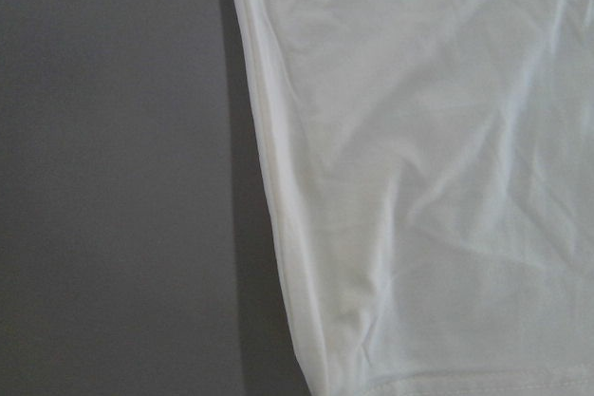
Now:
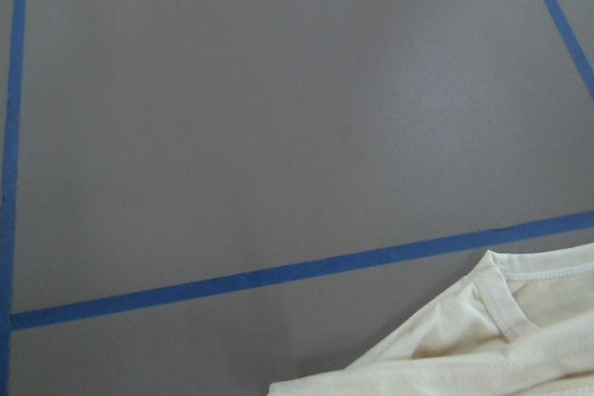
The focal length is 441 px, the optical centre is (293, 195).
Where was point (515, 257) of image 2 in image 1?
out of view
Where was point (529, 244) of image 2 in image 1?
out of view
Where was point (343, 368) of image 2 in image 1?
out of view
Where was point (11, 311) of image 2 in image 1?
out of view
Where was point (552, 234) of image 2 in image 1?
out of view
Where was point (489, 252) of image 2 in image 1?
out of view
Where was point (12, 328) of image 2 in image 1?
out of view
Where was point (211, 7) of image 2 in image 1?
out of view
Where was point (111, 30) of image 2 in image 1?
out of view
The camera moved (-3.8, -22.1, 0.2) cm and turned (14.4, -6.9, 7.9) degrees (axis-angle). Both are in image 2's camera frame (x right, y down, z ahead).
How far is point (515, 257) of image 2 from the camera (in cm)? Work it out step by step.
Same point in image 1: out of view, so can't triangulate
Estimated depth ≈ 26.3 cm
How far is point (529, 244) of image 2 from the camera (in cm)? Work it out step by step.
Same point in image 1: out of view, so can't triangulate
Estimated depth ≈ 26.8 cm
